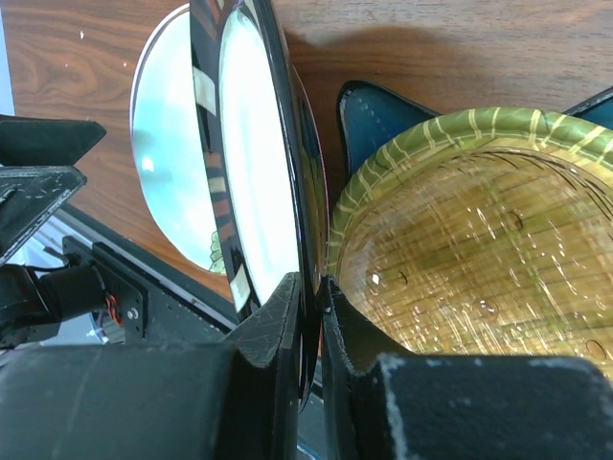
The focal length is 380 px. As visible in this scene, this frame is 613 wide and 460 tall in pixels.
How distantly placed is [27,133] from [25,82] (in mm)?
330

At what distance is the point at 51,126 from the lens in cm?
28.6

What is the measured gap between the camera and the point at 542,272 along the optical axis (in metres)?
0.166

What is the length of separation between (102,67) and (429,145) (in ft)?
1.277

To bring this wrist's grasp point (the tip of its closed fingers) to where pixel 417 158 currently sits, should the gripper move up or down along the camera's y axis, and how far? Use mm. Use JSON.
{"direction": "up", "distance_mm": 55}

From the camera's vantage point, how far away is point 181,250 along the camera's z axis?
1.059 feet

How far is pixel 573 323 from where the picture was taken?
0.162 m

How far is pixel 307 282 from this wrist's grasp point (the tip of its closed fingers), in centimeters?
3.0

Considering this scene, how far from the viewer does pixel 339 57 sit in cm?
24.2

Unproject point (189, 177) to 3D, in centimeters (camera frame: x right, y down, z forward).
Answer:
(-10.2, -4.8, 30.8)

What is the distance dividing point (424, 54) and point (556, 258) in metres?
0.131

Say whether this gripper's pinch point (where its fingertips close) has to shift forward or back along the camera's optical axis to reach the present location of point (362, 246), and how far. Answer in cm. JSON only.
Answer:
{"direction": "forward", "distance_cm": 6.2}

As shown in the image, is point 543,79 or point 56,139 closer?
point 543,79

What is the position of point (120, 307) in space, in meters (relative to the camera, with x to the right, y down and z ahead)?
(-0.249, 0.091, 0.480)

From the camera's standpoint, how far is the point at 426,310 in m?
0.204

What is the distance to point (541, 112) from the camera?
14.7cm

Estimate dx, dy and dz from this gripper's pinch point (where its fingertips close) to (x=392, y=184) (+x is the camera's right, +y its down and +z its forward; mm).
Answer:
(41, -44, 44)

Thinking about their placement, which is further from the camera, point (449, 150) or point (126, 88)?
point (126, 88)

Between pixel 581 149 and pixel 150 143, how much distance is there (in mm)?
307

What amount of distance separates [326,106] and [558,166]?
0.502 feet

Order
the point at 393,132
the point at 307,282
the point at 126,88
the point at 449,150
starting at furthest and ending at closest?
the point at 126,88, the point at 393,132, the point at 449,150, the point at 307,282

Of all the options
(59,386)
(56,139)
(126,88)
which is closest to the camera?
(59,386)

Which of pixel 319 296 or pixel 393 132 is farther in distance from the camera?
pixel 393 132

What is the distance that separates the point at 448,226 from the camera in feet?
0.613

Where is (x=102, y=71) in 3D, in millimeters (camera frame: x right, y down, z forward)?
(-229, -179, 404)

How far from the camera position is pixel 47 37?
458mm

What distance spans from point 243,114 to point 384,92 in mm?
73
